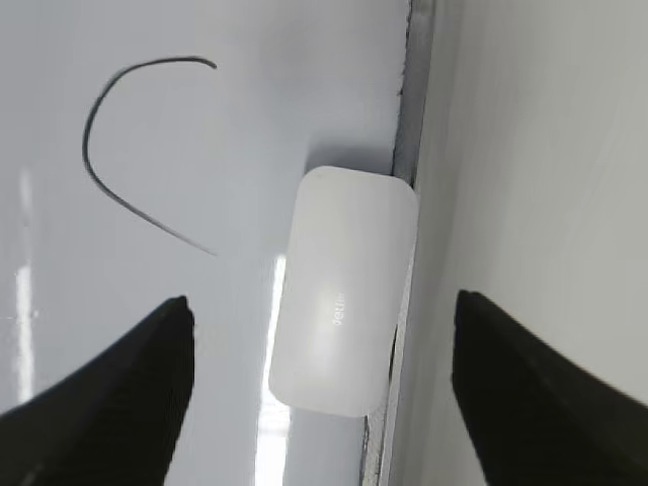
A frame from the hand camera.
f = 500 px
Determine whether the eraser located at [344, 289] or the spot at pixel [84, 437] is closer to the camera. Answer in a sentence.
Of the eraser located at [344, 289] and the spot at pixel [84, 437], nearest the camera position is the spot at pixel [84, 437].
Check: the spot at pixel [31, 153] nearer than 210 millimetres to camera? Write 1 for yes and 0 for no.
0
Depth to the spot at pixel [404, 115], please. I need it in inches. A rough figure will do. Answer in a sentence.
The distance between the lens and the spot at pixel [404, 115] is 11 inches.
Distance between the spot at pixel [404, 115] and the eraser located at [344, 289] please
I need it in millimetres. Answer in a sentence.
The actual distance between the spot at pixel [404, 115] and the eraser located at [344, 289] is close to 103 millimetres.
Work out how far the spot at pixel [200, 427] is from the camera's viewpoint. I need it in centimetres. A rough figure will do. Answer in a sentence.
From where the picture was taken, the spot at pixel [200, 427] is about 31 centimetres away.
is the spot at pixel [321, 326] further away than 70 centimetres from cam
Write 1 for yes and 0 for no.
0
